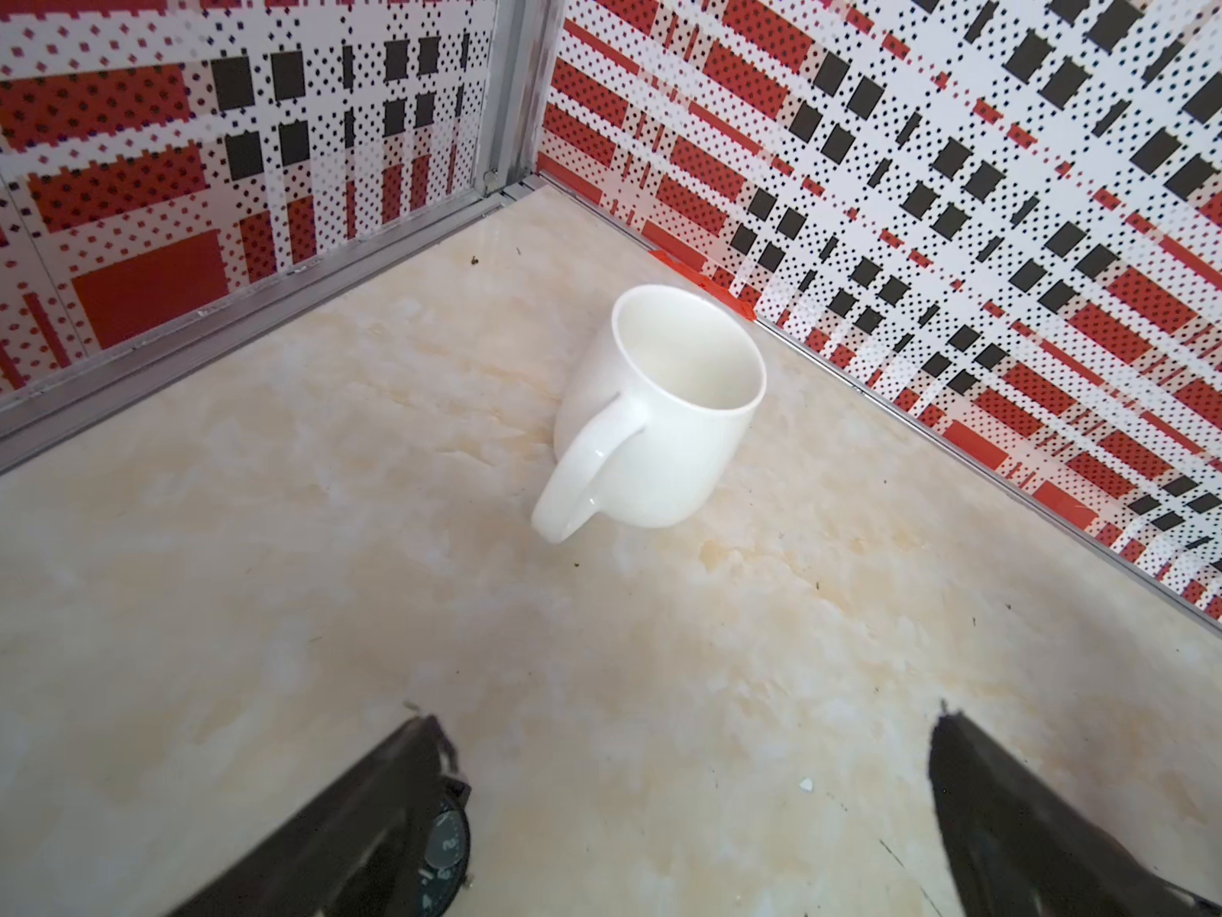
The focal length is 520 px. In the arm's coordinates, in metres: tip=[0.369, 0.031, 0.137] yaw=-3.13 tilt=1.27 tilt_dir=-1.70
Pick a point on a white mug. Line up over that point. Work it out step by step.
White mug: pixel (652, 469)
Spot straight below the gripper: (529, 858)
Offset right in the picture: about 0.017 m
Offset up in the picture: about 0.129 m
Picture right, in the arm's axes = (cos(yaw), sin(yaw)) = (cos(-3.13), sin(-3.13)) = (-1.000, -0.012)
Picture up, in the arm's axes = (-sin(yaw), cos(yaw)) = (0.012, -1.000)
Move = offset right * picture right + offset up * picture up = 0.017 * (-1.000, -0.012) + 0.129 * (0.012, -1.000) = (-0.015, -0.129) m
Goal = tip + move = (0.369, 0.031) + (-0.015, -0.129) = (0.354, -0.098) m
Distance to move = sqrt((-0.015)^2 + (-0.129)^2) = 0.130 m
Lined up to begin with (within 0.02 m)? 0.130 >= 0.02, so no
